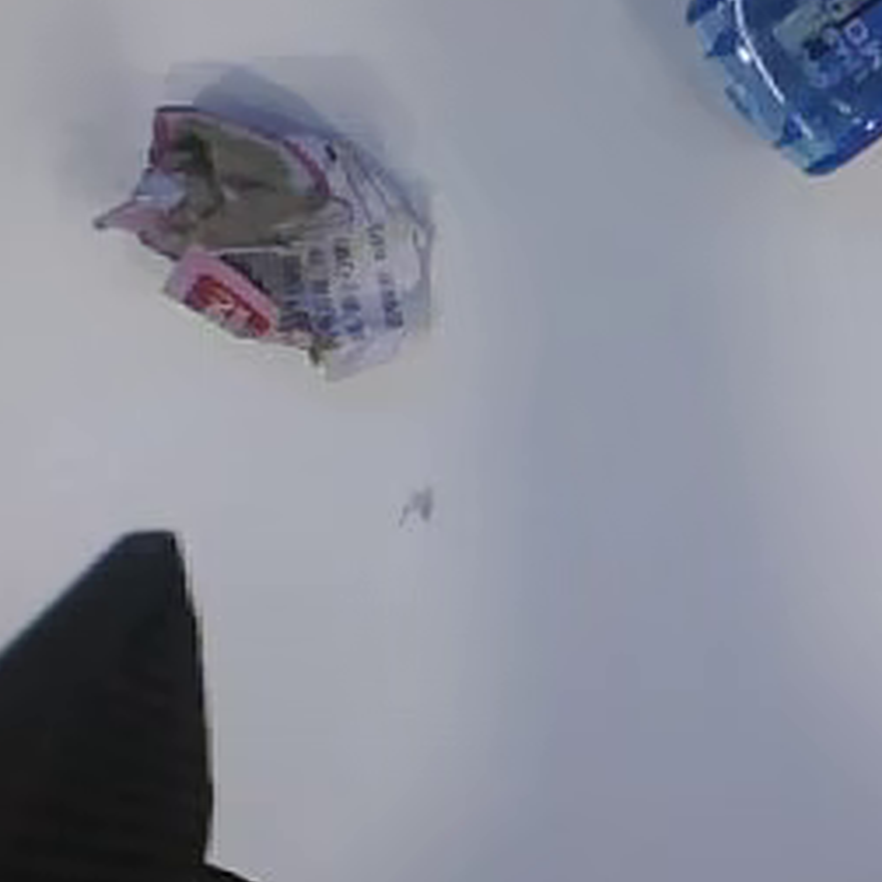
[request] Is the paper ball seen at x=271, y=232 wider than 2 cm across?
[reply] Yes.
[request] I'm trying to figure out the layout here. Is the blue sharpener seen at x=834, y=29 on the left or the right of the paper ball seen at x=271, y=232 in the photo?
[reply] right
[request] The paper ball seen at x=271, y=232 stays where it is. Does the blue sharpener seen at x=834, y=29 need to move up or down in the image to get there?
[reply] down
